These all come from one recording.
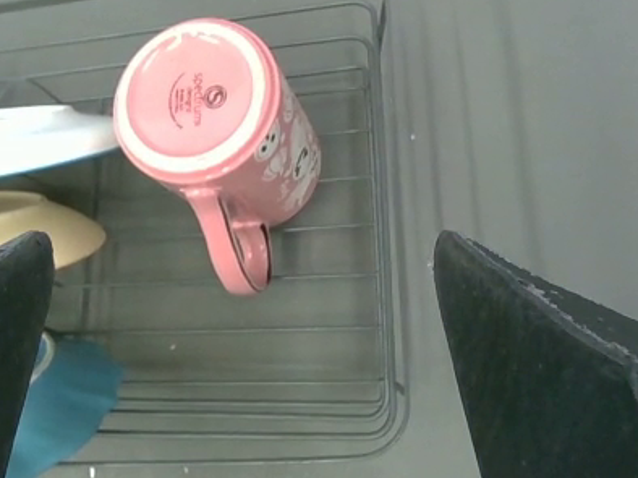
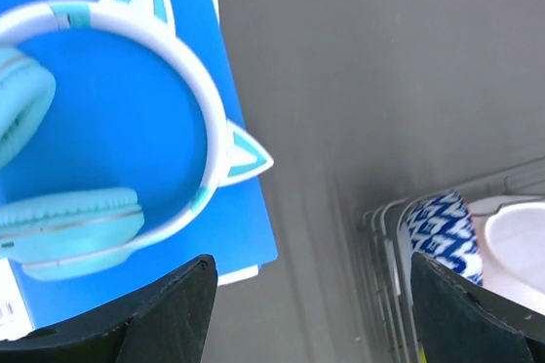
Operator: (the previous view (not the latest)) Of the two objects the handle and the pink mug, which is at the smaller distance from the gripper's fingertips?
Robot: The pink mug
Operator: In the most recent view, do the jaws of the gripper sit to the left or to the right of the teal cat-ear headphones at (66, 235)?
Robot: Right
